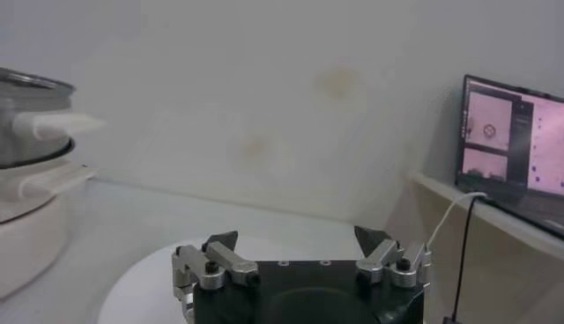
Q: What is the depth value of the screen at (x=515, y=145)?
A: 656 mm.
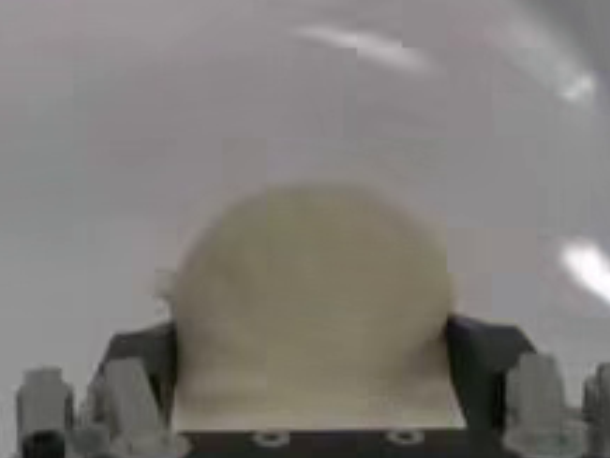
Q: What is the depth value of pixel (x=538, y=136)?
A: 356 mm.
